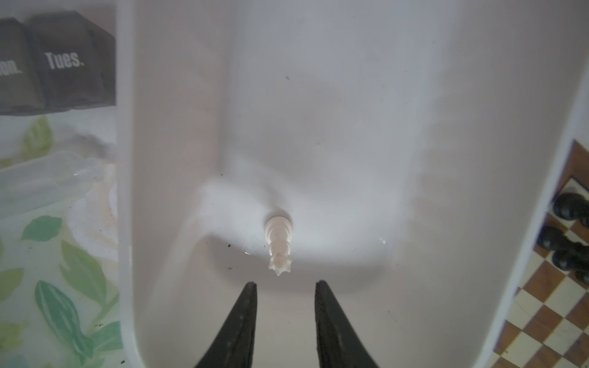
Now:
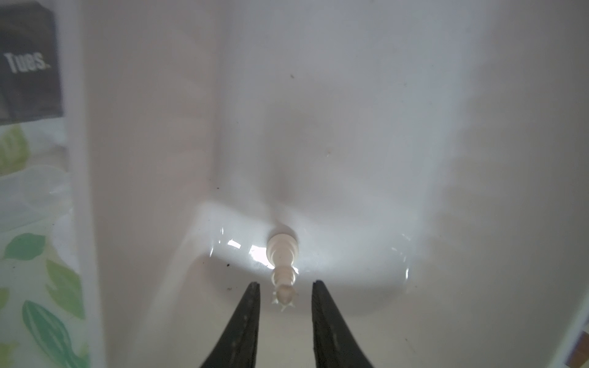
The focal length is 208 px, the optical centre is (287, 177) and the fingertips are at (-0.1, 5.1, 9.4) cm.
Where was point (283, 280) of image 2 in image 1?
[279, 251]
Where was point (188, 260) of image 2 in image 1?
[193, 240]
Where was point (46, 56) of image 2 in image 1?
[80, 55]
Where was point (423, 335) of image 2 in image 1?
[403, 305]
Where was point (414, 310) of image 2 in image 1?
[395, 285]
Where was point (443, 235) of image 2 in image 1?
[419, 218]
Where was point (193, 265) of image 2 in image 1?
[197, 245]
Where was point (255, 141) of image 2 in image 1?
[254, 132]
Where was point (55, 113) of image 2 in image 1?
[86, 104]
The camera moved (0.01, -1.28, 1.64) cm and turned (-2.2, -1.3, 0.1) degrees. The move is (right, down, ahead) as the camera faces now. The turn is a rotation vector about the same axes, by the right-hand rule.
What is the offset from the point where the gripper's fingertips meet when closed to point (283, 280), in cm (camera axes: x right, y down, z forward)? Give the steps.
In image 1: (279, 251)
Lens distortion: small
With the camera's turn undone = (279, 251) rotated by (2.2, 1.3, -0.1) degrees = (284, 242)
Shift in y = 242 - 280 = -38 px
Pixels from centre = 242 - 177 = 65 px
Depth = (focal length × move down - pixels from centre × move ahead) / shift = (208 × (-1.28) - 65 × 1.64) / (-38) = (-266.24 - 106.6) / (-38) = -372.84 / (-38) = 9.8 cm
Right of the camera ≈ -0.2 cm
Down from the camera ≈ 4.6 cm
From the fingertips = (right, down, depth) - fingertips = (-0.2, 4.6, 9.8) - (-0.1, 5.1, 9.4) = (-0.1, -0.5, 0.4) cm
Would closing now pinch that exact spot? maybe
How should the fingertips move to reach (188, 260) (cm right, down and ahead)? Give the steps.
In image 1: (193, 240)
Lens distortion: small
With the camera's turn undone = (193, 240) rotated by (2.2, 1.3, -0.1) degrees = (200, 231)
Shift in y = 231 - 260 = -29 px
Pixels from centre = 231 - 177 = 54 px
Depth = (focal length × move down - pixels from centre × move ahead) / shift = (208 × (-1.28) - 54 × 1.64) / (-29) = (-266.24 - 88.56) / (-29) = -354.8 / (-29) = 12.2 cm
Right of the camera ≈ -5.8 cm
Down from the camera ≈ 4.6 cm
From the fingertips = (right, down, depth) - fingertips = (-5.8, 4.6, 12.2) - (-0.1, 5.1, 9.4) = (-5.7, -0.5, 2.8) cm
Would closing now pinch that exact spot? no
